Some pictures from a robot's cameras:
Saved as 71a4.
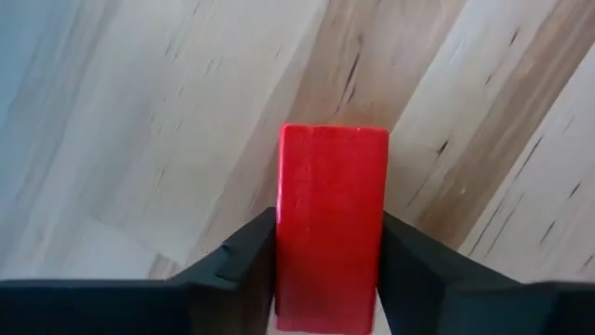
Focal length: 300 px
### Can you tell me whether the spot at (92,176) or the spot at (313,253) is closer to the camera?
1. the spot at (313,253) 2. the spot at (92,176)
1.

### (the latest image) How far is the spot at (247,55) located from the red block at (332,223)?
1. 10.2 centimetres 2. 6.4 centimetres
2.

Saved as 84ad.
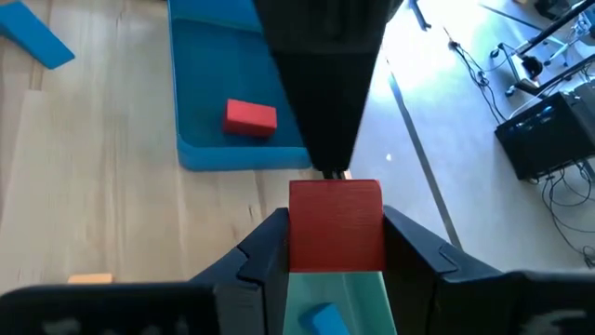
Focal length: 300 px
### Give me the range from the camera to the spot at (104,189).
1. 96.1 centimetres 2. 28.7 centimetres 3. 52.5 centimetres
2.

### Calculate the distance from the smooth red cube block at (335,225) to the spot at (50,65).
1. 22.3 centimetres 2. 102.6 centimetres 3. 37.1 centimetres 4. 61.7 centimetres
3.

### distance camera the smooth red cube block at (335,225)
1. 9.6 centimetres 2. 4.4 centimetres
1.

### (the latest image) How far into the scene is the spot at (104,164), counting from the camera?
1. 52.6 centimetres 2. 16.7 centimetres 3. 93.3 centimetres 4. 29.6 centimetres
4.

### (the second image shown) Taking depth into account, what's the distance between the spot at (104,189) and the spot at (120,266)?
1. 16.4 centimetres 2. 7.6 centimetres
2.

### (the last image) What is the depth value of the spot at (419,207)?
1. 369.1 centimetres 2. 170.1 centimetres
2.

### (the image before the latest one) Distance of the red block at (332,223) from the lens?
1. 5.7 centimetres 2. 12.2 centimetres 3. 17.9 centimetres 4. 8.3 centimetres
4.

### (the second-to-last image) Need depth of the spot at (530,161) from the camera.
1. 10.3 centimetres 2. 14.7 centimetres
1.

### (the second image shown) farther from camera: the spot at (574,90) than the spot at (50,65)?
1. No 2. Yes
2.

